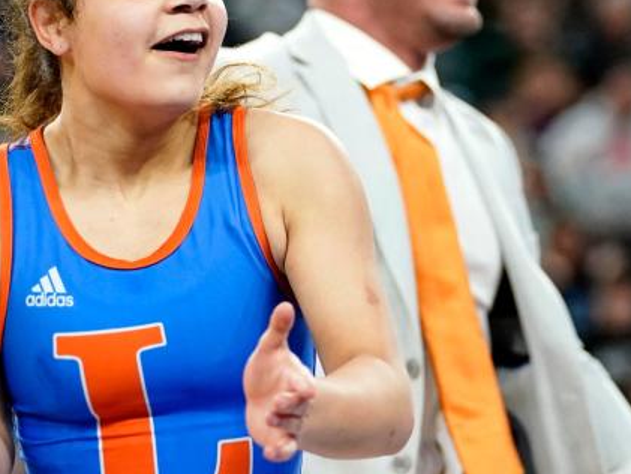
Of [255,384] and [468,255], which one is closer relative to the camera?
[255,384]

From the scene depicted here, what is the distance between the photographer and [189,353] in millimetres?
3250

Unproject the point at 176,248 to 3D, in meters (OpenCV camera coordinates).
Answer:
(-0.21, 0.02, 3.30)

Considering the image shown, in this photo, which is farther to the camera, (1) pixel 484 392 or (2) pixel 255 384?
(1) pixel 484 392

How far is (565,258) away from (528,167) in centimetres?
78

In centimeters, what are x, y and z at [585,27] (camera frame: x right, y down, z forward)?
(176, -136, 1422)

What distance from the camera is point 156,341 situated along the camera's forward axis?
10.7 ft

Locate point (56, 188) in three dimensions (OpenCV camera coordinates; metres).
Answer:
(-0.41, -0.08, 3.41)

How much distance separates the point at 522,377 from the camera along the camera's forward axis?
4.47 meters

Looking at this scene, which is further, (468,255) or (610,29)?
(610,29)

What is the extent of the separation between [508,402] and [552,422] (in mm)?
103

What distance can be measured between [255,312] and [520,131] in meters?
9.62

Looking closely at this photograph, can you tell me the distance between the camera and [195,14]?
336cm

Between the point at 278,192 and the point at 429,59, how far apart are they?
151 cm

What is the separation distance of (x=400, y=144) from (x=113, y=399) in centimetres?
133

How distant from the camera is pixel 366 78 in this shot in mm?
4578

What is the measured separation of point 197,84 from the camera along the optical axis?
3346mm

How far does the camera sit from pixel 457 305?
434 centimetres

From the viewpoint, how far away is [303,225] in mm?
3329

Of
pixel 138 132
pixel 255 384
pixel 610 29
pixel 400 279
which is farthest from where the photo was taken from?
pixel 610 29

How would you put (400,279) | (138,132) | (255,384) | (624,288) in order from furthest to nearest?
(624,288) → (400,279) → (138,132) → (255,384)

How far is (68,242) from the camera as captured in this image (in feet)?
10.9

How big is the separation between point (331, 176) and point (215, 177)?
18 cm
